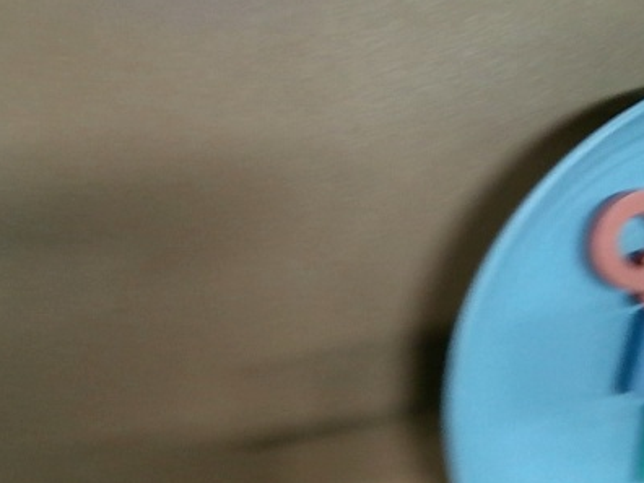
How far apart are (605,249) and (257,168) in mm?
112

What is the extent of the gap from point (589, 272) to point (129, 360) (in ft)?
0.502

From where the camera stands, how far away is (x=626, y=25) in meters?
0.202

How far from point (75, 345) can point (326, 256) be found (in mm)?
85

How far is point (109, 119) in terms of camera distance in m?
0.187

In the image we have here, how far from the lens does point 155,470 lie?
8.12 inches

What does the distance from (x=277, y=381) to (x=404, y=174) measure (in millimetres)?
79

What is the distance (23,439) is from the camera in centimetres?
19.9

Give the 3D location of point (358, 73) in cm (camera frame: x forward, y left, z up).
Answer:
(19.4, -1.1, 5.0)

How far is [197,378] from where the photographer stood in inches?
7.99

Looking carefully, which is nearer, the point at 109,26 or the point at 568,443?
the point at 109,26

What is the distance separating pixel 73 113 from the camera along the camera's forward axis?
0.610 feet

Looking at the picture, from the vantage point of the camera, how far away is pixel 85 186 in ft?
0.621

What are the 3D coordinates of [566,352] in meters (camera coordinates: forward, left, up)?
(0.212, -0.083, -0.038)

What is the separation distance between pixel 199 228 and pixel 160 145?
2.7cm

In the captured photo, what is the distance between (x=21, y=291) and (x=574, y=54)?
186 millimetres

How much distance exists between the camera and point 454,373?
18.6 centimetres

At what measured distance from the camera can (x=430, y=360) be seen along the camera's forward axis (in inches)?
8.31

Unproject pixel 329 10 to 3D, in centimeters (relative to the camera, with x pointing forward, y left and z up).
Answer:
(19.0, -0.2, 6.7)

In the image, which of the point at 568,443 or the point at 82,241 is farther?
the point at 568,443
